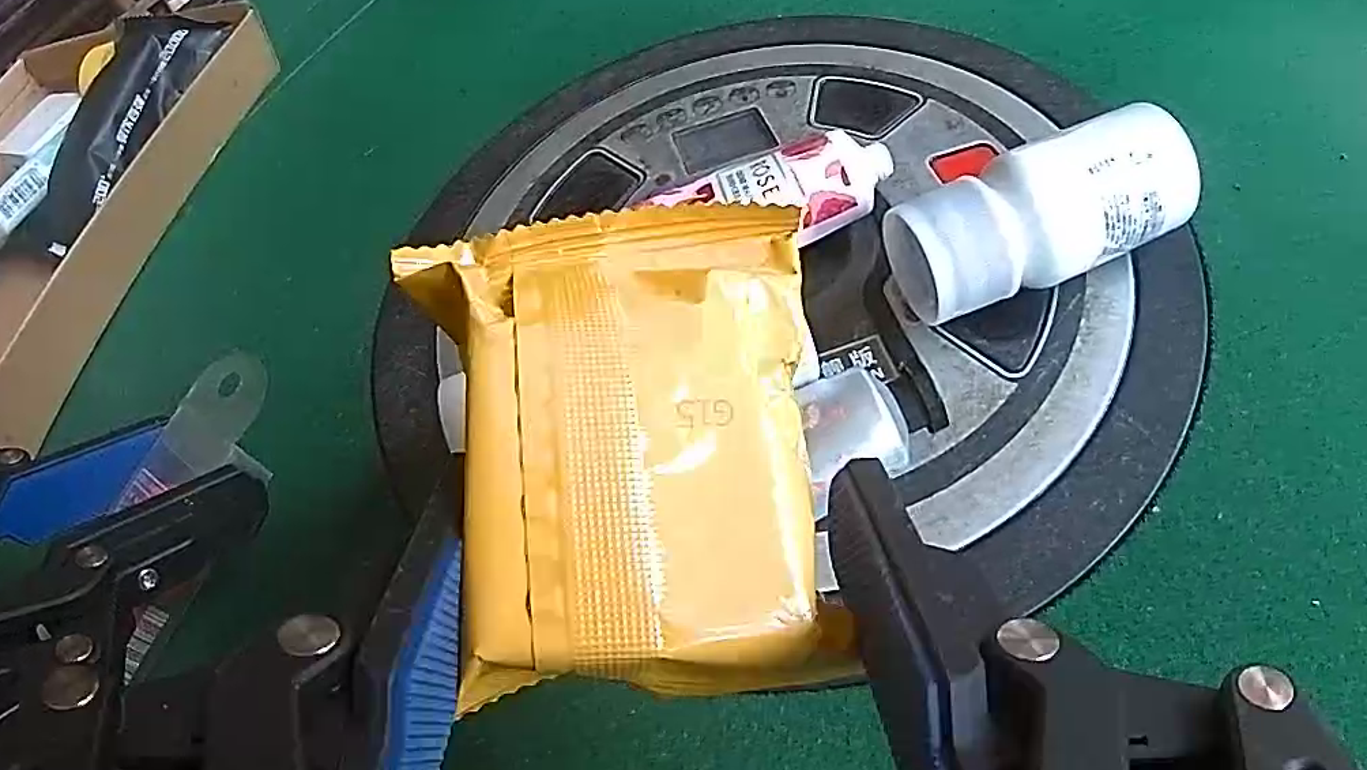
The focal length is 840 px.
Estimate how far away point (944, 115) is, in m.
0.244
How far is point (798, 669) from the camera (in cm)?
9.0
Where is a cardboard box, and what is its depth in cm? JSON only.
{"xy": [41, 316], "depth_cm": 22.9}
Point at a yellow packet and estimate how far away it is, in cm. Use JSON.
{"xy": [639, 539], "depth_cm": 9.3}
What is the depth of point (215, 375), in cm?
18.1
